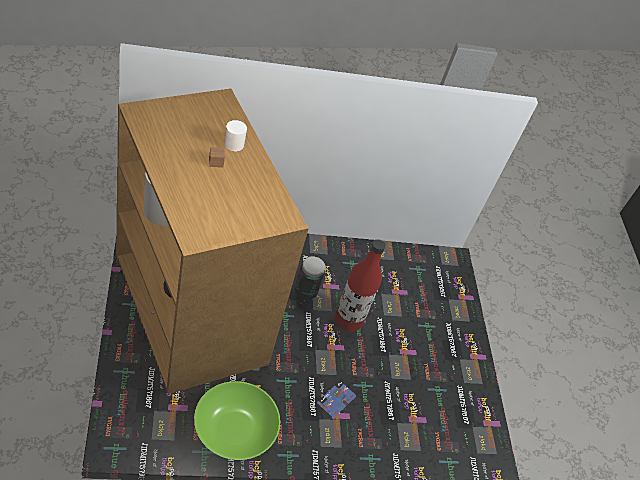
How far off is the jar @ (310, 278) from whoever took this picture? Give it in metres. -> Roughly 1.99 meters
i need the depth for the cylinder @ (235, 135)
Give it in metres. -> Roughly 1.60 meters
Which of pixel (339, 62) and the card @ (336, 399) is the camera farther from? -> Pixel (339, 62)
Is the bowl @ (237, 420) at less than 1 meter from the camera? Yes or no? -> No
Distance of pixel (67, 219) from camera < 2 meters? Yes or no? -> No
Pick the nearer of pixel (455, 297) and pixel (202, 185). -> Pixel (202, 185)
